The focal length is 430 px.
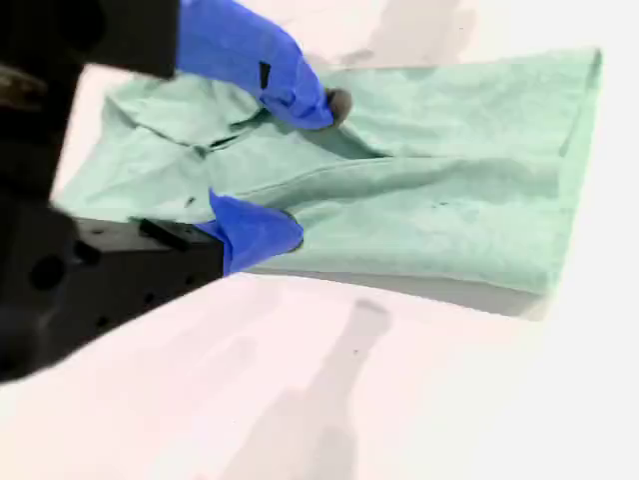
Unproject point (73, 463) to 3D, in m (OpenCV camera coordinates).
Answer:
(-0.111, 0.106, 0.184)

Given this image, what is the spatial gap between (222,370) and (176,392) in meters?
0.022

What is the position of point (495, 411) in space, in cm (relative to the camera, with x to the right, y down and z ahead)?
(5.2, 6.7, 14.8)

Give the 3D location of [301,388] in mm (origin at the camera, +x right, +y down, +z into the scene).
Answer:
(-16, 69, 174)

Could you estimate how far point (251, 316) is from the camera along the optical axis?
201 mm

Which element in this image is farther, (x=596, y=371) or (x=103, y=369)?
(x=103, y=369)

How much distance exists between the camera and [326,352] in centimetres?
17.9

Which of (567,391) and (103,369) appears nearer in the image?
(567,391)

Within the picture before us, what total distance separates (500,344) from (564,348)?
2.1 cm

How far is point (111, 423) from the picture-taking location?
0.190m

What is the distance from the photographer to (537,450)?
0.454ft

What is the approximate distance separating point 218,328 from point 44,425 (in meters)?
0.089

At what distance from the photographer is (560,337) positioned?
157mm

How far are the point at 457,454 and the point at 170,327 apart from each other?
14.3cm

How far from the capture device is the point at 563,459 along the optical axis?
135mm

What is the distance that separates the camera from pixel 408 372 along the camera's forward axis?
0.540 feet

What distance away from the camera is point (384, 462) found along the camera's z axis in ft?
0.489

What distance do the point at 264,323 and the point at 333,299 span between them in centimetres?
3.5

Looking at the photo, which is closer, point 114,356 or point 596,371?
point 596,371

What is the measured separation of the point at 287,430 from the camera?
0.165 metres

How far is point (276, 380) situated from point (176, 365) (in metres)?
0.052
